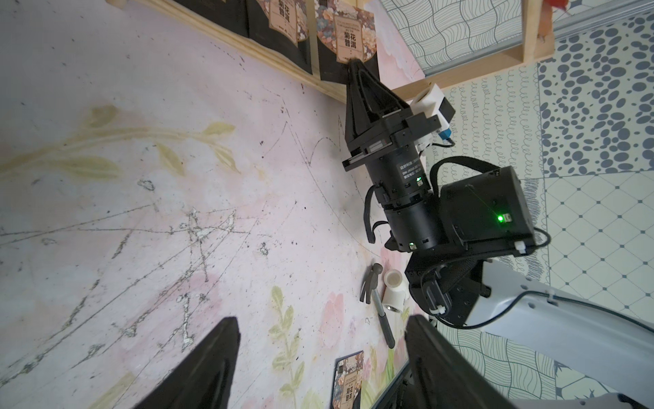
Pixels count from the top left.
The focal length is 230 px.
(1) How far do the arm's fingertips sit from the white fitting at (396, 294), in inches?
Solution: 14.1in
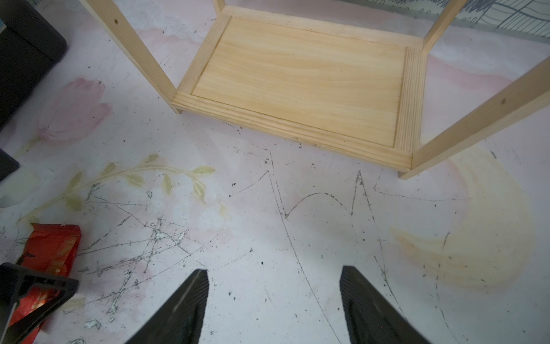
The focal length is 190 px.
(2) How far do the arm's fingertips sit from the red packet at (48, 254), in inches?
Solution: 10.4in
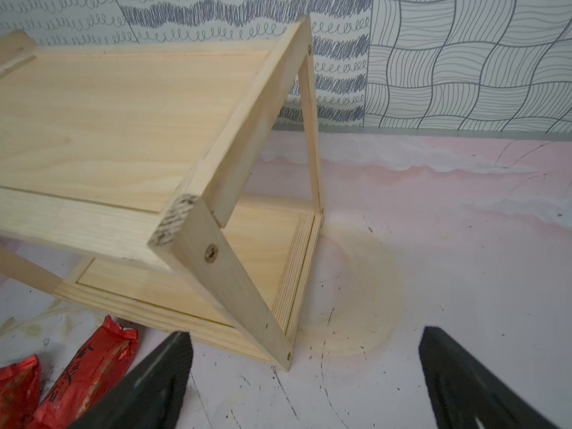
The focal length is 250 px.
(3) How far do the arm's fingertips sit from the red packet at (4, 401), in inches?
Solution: 13.5in
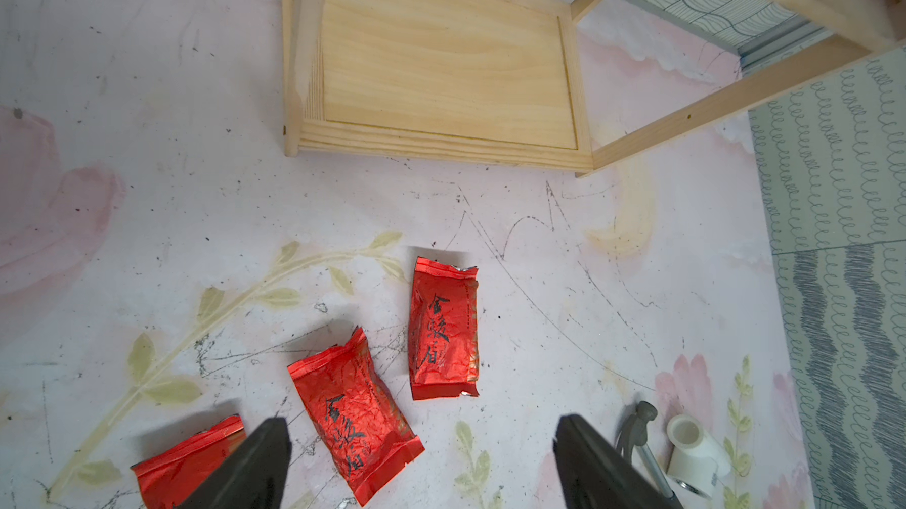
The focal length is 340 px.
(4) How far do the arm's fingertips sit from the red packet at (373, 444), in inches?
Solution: 6.0in
